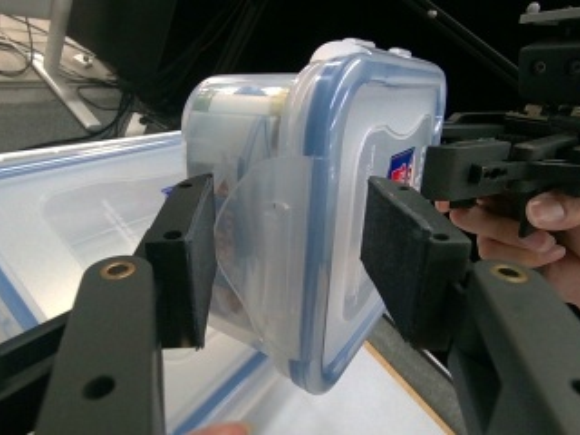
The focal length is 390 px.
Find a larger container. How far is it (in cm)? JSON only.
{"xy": [292, 135], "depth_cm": 10.3}
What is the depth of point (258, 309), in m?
0.136
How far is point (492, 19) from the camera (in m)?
0.957
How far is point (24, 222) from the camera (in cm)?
14.2
